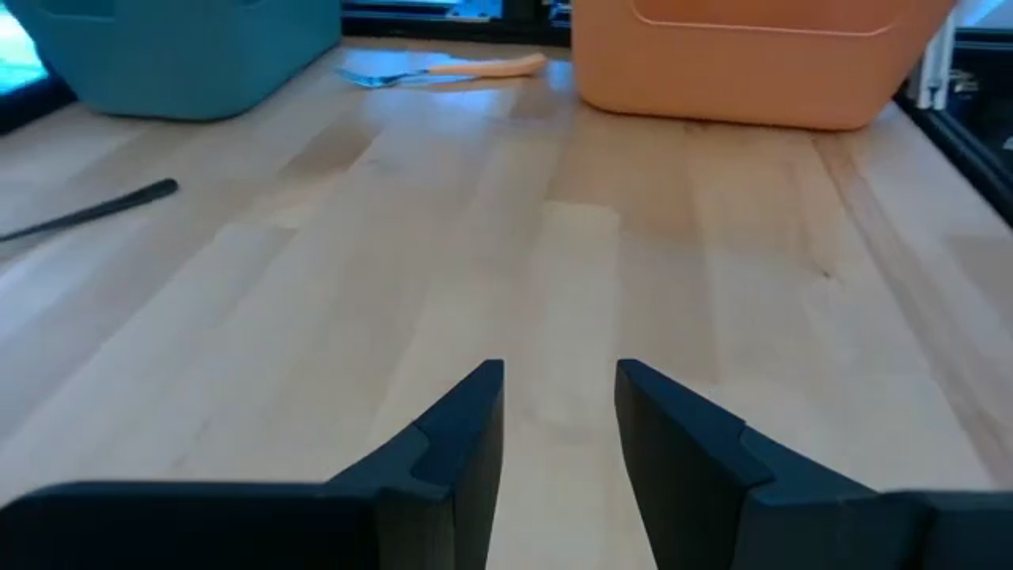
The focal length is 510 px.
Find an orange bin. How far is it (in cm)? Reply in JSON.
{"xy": [768, 62], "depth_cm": 35.9}
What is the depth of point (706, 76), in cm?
37.7
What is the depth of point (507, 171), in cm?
35.3
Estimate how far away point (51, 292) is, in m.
0.26
